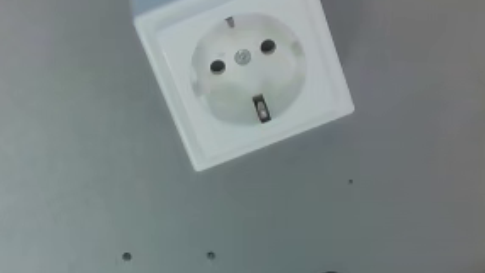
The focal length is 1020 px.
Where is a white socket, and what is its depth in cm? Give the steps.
Position in the image: (231, 26)
Edges: (158, 80), (322, 16)
Apparent size = sqrt((322 - 158)^2 + (80 - 16)^2) = 176 px
Actual size: about 5.9 cm
Depth = focal length * actual size / apparent size = 1020 * 5.9 / 176 = 34.2 cm
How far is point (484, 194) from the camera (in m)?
0.428
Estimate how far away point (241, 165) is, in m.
0.420
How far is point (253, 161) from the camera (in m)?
0.419
